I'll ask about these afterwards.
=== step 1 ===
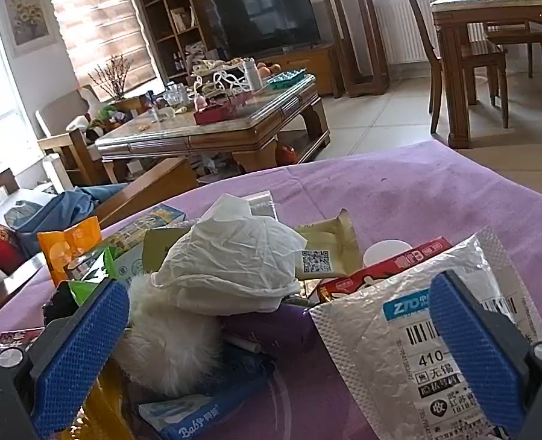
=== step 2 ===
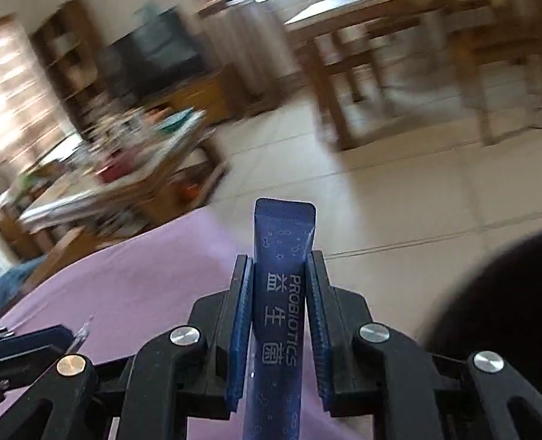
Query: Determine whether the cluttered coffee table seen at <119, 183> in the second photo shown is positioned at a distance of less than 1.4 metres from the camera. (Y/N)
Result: N
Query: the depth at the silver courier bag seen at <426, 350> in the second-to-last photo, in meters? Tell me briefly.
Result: About 0.148 metres from the camera.
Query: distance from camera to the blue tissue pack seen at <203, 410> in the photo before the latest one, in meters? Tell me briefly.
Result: The depth is 0.178 metres.
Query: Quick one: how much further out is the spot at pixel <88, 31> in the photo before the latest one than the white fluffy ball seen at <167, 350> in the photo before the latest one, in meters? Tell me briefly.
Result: About 3.044 metres further away.
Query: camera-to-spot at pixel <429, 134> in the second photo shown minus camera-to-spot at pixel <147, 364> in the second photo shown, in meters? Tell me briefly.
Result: 1.714 metres.
